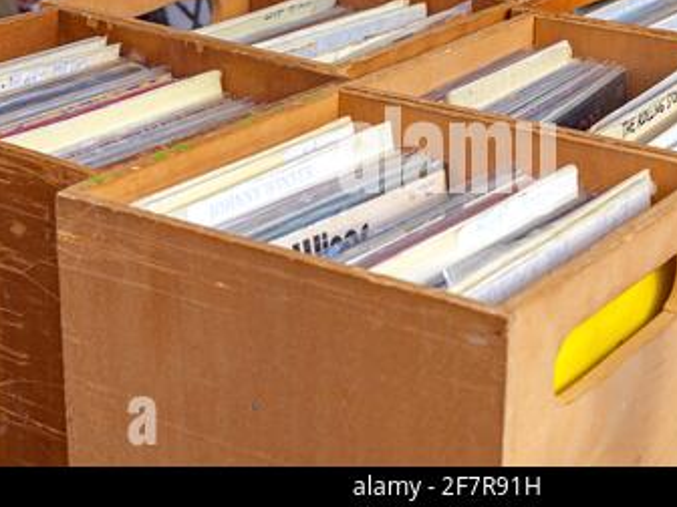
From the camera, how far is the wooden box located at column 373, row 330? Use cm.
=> About 178.4 cm from the camera.
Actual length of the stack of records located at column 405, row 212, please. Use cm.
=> It's 45.3 cm long.
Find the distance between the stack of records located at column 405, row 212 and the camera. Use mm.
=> It's about 2096 mm away.
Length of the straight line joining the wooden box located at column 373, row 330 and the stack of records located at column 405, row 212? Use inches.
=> Looks like 12.8 in.
